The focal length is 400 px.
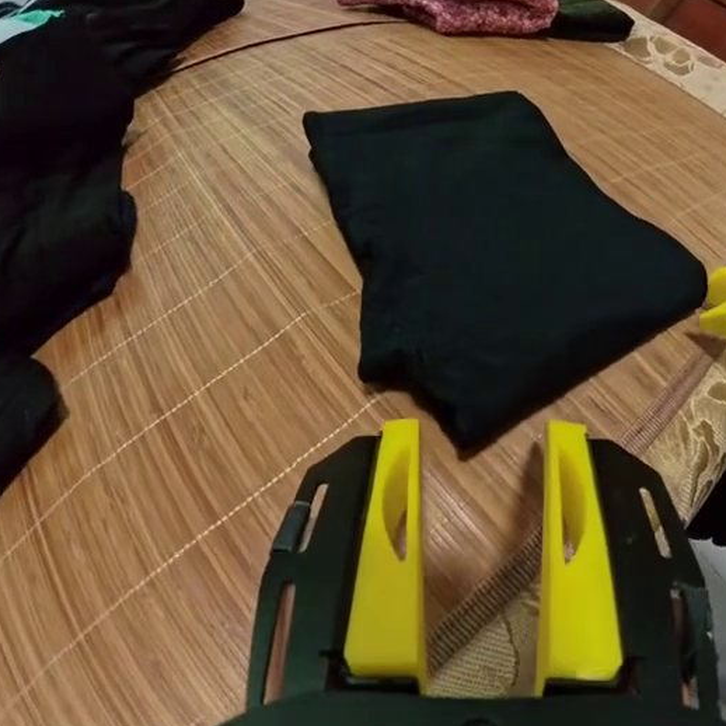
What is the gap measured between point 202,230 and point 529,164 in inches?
8.99

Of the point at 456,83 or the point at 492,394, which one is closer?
the point at 492,394

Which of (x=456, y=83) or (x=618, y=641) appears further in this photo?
(x=456, y=83)

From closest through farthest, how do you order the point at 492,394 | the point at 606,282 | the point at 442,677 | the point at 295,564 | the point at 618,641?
the point at 618,641
the point at 295,564
the point at 442,677
the point at 492,394
the point at 606,282

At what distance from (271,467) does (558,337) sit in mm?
148

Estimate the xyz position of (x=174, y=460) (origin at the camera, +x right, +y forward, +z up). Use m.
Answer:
(-0.091, 0.178, -0.042)

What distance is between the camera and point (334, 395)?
0.614 ft

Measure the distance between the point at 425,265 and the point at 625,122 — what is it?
0.393 meters

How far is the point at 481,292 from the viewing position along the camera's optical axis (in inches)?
7.57

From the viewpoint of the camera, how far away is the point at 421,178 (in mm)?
250

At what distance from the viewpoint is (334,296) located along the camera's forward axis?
0.219m

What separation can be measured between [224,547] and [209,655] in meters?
0.046

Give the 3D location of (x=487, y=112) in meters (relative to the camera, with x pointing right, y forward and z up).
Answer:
(0.091, 0.301, 0.221)

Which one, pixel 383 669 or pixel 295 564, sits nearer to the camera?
pixel 383 669

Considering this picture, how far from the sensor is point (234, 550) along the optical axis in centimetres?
15.5

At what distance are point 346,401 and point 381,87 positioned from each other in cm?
35.7

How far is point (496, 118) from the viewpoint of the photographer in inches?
11.64

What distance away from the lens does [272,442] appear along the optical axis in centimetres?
17.9

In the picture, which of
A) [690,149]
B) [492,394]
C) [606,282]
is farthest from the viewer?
[690,149]

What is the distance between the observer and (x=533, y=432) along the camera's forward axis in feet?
0.558

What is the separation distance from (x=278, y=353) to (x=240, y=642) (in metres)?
0.132

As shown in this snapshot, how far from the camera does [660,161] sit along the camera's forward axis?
315 mm

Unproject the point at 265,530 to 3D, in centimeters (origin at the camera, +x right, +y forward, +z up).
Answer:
(-4.4, 15.8, -6.8)
